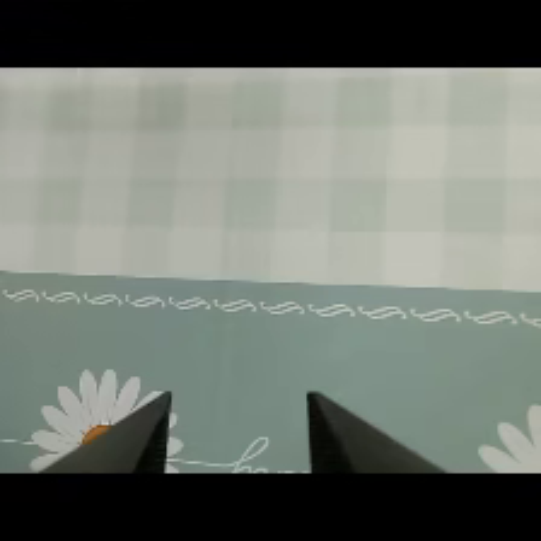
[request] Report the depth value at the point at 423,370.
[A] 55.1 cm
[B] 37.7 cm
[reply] B
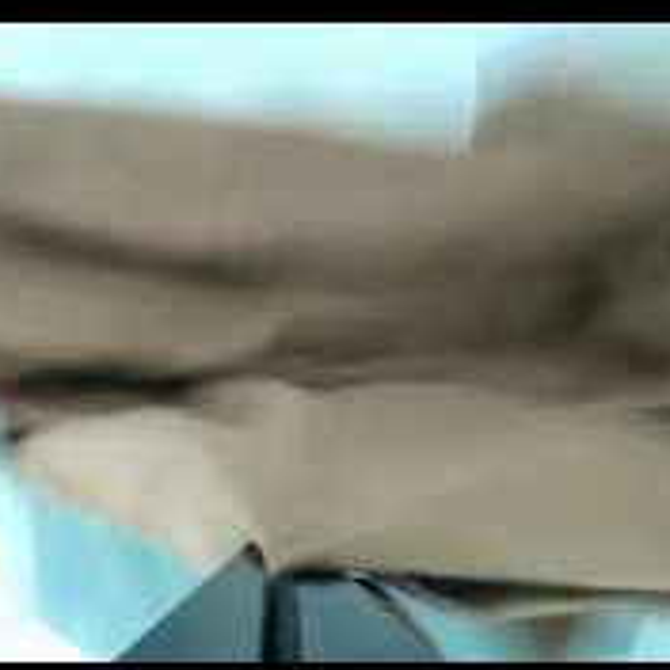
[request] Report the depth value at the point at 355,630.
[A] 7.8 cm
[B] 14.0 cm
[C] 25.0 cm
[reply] B
